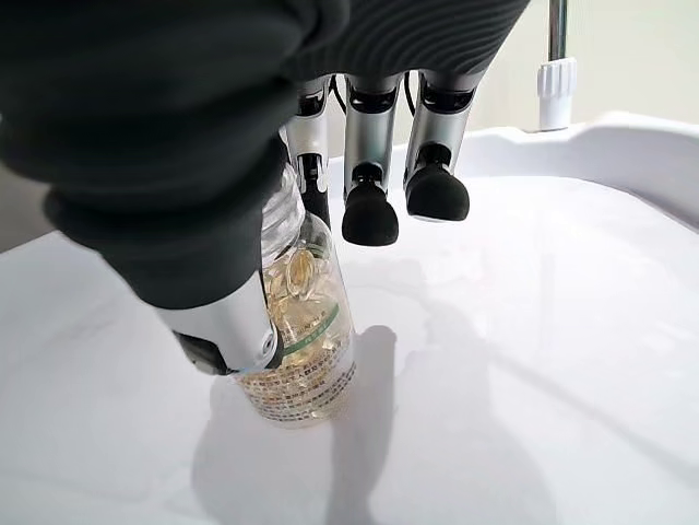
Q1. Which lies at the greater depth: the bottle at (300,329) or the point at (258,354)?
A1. bottle at (300,329)

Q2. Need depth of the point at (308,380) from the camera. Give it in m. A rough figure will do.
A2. 0.12

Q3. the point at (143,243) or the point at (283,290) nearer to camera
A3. point at (143,243)

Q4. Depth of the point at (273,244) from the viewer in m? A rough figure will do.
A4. 0.10

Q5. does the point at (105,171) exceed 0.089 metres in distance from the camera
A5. No

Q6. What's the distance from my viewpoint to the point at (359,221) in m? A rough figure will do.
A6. 0.12

